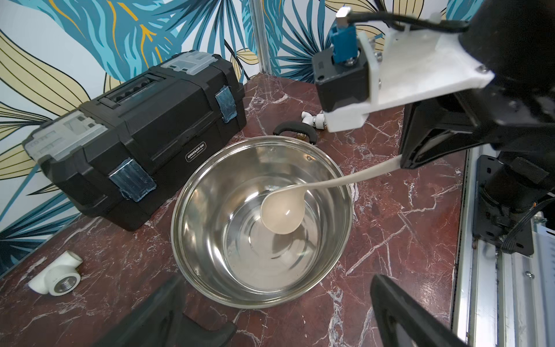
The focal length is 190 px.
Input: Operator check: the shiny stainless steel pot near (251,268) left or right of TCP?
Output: left
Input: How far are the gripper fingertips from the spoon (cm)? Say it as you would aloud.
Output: twenty-five centimetres
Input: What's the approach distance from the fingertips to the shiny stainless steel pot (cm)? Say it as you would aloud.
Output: seventeen centimetres
